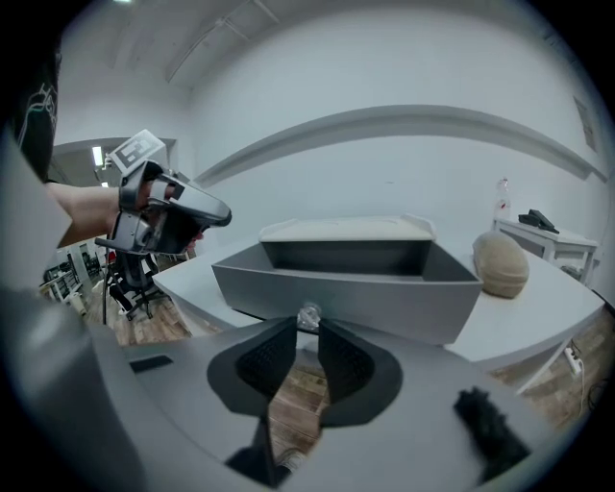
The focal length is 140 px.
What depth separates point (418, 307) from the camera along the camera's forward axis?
2.96 inches

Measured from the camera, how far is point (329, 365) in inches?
3.30

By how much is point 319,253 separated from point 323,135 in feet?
3.738

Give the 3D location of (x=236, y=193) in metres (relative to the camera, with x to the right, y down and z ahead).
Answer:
(-0.770, -0.560, 1.423)

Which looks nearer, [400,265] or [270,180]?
[400,265]

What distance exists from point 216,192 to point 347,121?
1586 mm

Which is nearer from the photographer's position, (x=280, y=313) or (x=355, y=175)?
(x=280, y=313)

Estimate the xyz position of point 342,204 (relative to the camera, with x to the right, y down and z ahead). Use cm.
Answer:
(26.0, -31.4, 106.4)

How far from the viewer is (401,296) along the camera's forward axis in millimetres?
78

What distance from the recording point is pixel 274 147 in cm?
112.3

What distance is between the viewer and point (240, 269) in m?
0.126

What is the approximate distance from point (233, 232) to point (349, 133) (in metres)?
1.527

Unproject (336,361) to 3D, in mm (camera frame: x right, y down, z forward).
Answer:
(18, 74, 77)

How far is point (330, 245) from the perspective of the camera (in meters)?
0.198

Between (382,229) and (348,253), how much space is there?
59mm

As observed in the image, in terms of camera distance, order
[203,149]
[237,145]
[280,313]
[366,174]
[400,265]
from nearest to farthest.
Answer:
[280,313]
[400,265]
[366,174]
[237,145]
[203,149]

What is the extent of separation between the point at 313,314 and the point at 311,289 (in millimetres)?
25

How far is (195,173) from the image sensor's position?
1440 millimetres

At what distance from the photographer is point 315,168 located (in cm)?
105.8

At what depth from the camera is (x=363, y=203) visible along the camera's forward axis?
100.8 cm

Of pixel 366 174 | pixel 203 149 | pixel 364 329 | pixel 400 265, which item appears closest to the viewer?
pixel 364 329

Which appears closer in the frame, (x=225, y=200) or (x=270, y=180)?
(x=270, y=180)

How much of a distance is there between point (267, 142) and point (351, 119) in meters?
0.700
